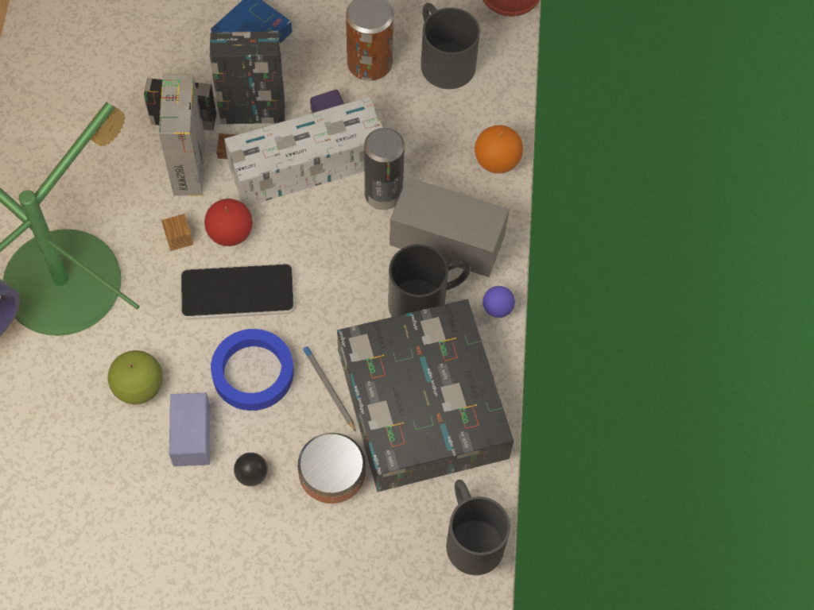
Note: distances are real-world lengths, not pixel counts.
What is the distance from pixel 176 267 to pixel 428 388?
15.68 inches

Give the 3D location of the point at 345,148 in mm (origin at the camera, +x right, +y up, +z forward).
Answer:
(-83, 211, 1997)

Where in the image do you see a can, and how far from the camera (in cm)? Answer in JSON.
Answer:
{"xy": [383, 167], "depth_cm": 193.4}

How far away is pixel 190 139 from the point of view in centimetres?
191.1

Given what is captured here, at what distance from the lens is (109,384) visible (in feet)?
6.143

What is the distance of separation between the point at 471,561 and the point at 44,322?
646 mm

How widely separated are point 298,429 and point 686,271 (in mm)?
1305

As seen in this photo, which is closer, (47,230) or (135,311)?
(47,230)

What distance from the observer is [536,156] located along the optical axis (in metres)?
3.082

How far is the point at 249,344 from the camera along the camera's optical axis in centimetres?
193.6

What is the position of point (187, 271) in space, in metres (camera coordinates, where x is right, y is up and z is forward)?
(-0.294, 0.045, 1.981)

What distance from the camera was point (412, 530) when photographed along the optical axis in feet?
6.034

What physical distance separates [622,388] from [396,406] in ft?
3.617

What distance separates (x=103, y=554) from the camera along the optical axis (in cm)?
181.7

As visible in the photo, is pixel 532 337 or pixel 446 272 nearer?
pixel 446 272

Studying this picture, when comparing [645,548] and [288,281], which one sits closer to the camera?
[288,281]

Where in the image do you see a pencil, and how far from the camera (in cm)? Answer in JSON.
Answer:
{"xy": [329, 387], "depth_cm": 191.3}

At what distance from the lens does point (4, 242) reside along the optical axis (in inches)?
70.39

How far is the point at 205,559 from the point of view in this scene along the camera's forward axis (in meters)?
1.817
